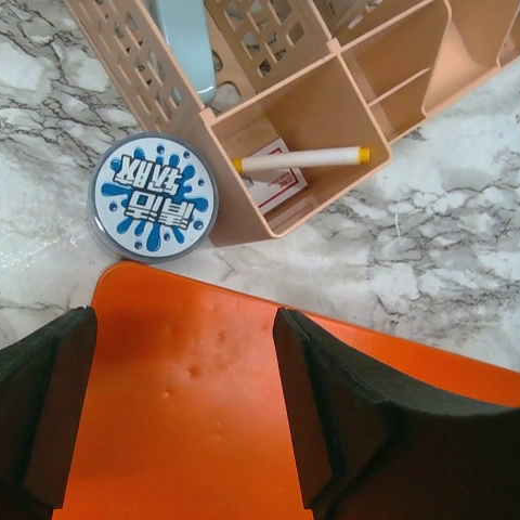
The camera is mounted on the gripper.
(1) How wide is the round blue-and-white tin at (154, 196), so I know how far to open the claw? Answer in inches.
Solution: 2.5 in
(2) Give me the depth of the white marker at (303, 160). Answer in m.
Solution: 0.242 m
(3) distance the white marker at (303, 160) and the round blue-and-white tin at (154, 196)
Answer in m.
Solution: 0.091 m
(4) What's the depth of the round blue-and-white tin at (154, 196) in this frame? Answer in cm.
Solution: 21.0 cm
